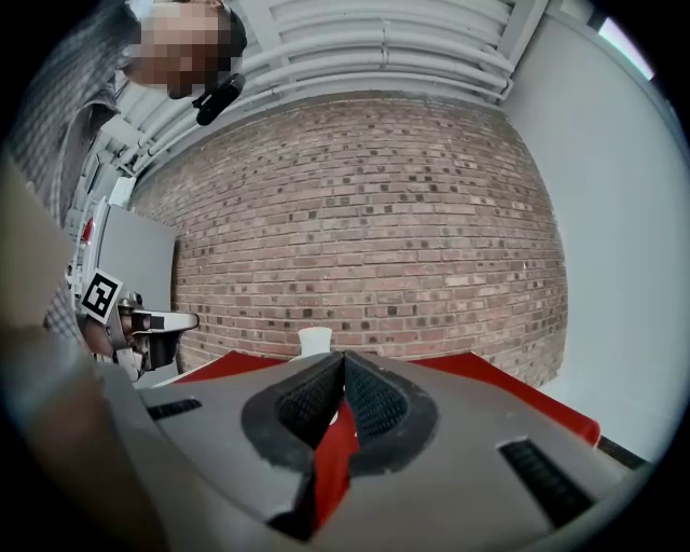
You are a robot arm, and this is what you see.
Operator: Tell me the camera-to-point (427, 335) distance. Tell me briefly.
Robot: Depth: 25.6 inches.
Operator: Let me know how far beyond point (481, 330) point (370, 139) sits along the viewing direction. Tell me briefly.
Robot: Just about 5.8 inches.
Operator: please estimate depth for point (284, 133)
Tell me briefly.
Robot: That's 32.9 inches.
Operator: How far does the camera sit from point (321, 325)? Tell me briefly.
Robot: 27.7 inches from the camera.
